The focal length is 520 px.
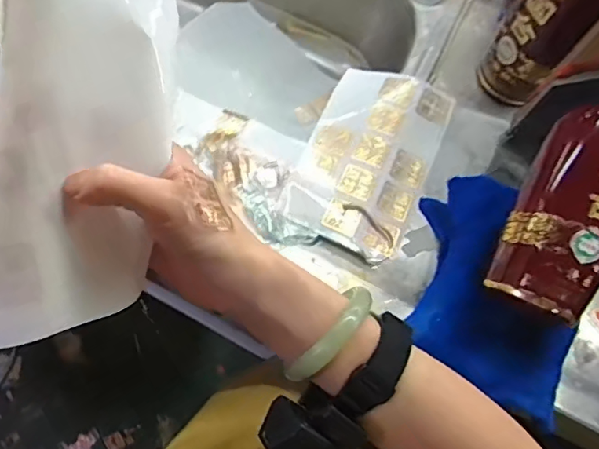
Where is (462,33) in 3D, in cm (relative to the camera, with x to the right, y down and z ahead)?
(17.4, -20.7, 62.3)

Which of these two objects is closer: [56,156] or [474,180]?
[56,156]

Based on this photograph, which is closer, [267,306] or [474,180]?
[267,306]

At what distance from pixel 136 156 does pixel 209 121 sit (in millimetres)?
243

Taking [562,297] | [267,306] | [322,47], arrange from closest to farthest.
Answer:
1. [267,306]
2. [562,297]
3. [322,47]

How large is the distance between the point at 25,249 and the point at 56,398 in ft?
2.991

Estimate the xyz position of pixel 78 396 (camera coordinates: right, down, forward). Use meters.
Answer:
(-0.474, 0.368, 1.043)

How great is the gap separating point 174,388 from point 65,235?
87.0cm

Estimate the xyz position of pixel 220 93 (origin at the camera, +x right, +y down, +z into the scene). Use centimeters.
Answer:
(-11.8, -18.8, 76.4)

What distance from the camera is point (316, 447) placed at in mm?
317

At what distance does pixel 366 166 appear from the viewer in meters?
0.535

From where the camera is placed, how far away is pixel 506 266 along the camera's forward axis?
43.1cm

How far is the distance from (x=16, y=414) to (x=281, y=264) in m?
1.003

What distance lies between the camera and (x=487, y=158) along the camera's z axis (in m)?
0.569

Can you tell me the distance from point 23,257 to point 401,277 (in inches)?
13.25

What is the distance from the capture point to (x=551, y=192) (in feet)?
1.375

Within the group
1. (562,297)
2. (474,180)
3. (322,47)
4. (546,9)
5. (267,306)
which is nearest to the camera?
(267,306)

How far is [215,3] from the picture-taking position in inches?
30.00

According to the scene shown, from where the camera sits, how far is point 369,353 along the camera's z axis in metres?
0.321

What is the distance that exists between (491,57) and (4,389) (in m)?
1.074

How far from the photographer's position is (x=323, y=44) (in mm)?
745

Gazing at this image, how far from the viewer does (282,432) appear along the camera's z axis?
0.310 m

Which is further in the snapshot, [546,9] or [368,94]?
[368,94]
